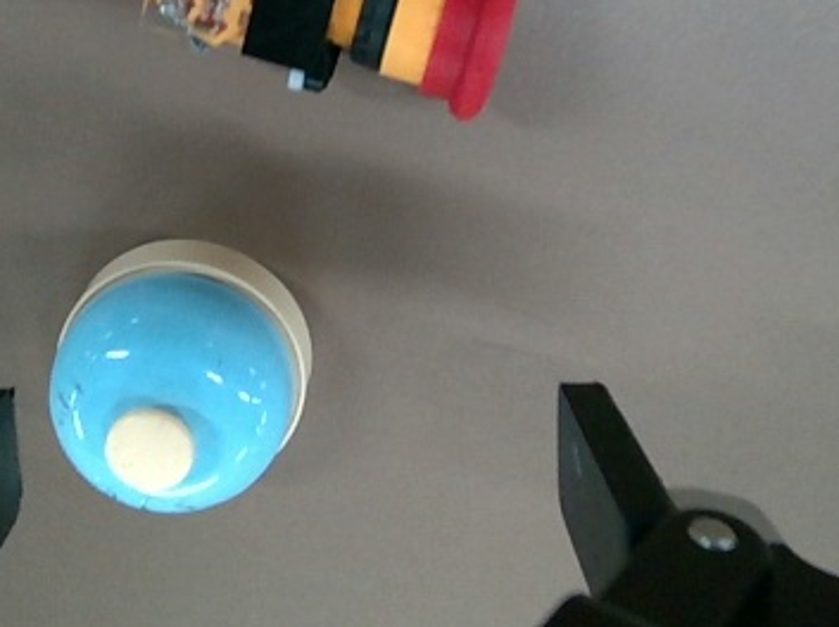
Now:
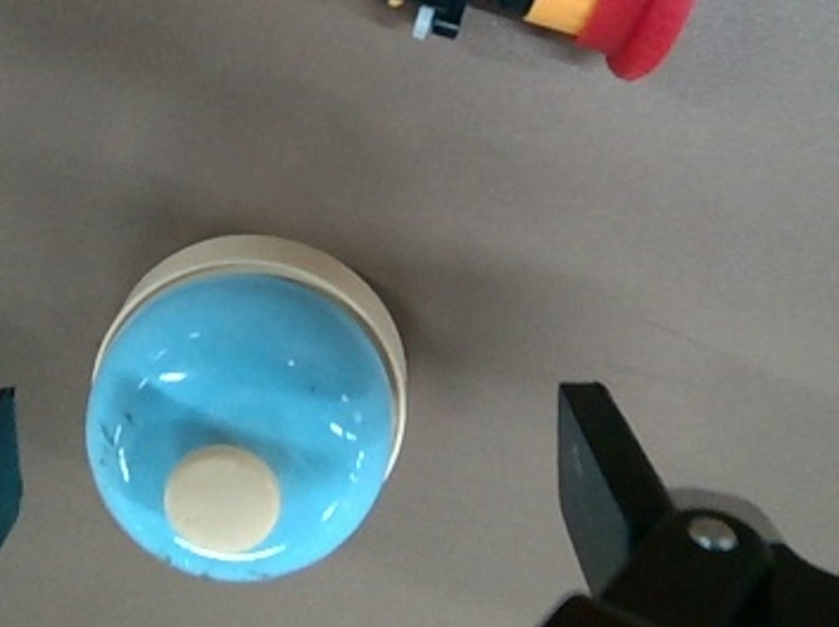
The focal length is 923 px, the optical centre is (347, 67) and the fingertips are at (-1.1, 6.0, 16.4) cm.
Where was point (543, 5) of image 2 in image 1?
[389, 63]
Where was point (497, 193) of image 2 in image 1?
[371, 201]
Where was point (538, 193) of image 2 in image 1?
[402, 201]
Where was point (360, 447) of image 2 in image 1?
[264, 408]
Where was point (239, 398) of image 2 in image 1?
[166, 371]
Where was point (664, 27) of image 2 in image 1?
[481, 80]
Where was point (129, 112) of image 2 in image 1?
[76, 144]
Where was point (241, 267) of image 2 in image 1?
[169, 267]
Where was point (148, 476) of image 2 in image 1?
[95, 431]
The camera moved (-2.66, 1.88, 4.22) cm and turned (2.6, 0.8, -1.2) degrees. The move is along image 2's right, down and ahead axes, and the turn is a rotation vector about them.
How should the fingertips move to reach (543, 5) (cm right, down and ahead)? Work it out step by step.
In image 1: (389, 63)
Lens distortion: small
Without the rotation = (389, 63) rotated by (-2.6, -0.8, 1.2) degrees = (376, 106)
Disparity in x = 376 − 543 = -167 px
Pixels from centre = 376 − 347 = 29 px
Depth = (focal length × move right − pixels from centre × move ahead) / disparity = (923 × (-2.66) − 29 × 4.22) / (-167) = (-2455.18 − 122.38) / (-167) = -2577.56 / (-167) = 15.4 cm
Right of the camera = (x − centre x) × depth / focal length = (543 − 347) × 15.4 / 923 = 3.3 cm
Down from the camera = (y − centre y) × depth / focal length = (5 − 67) × 15.4 / 923 = -1.0 cm
Offset = (right, down, depth) − fingertips = (3.3, -1.0, 15.4) − (-1.1, 6.0, 16.4) = (4.4, -7.0, -1.0) cm
If I closed now, would that point be between the fingertips? no
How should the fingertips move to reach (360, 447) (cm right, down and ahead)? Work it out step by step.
In image 1: (264, 408)
Lens distortion: small
Without the rotation = (264, 408) rotated by (-2.6, -0.8, 1.2) degrees = (242, 455)
Disparity in x = 242 − 360 = -118 px
Pixels from centre = 242 − 347 = -105 px
Depth = (focal length × move right − pixels from centre × move ahead) / disparity = (923 × (-2.66) − (-105) × 4.22) / (-118) = (-2455.18 − (-443.1)) / (-118) = -2012.08 / (-118) = 17.1 cm
Right of the camera = (x − centre x) × depth / focal length = (360 − 347) × 17.1 / 923 = 0.2 cm
Down from the camera = (y − centre y) × depth / focal length = (447 − 67) × 17.1 / 923 = 7.0 cm
Offset = (right, down, depth) − fingertips = (0.2, 7.0, 17.1) − (-1.1, 6.0, 16.4) = (1.3, 1.0, 0.7) cm
If I closed now, would that point be between the fingertips? maybe
